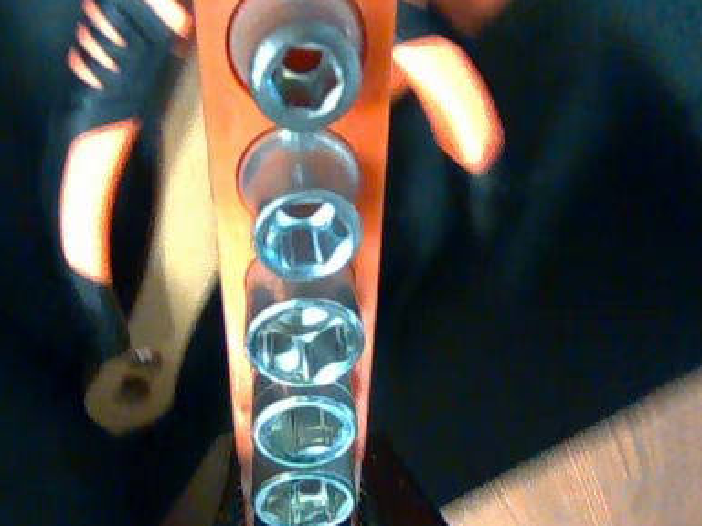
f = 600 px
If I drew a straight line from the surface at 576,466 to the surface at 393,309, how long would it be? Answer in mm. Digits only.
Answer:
237
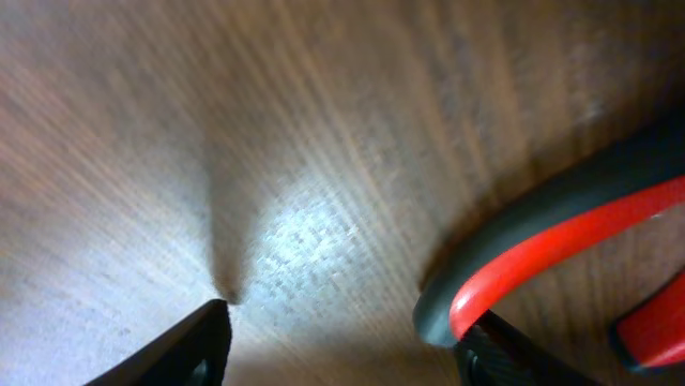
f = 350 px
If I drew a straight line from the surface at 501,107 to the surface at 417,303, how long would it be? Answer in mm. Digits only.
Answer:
56
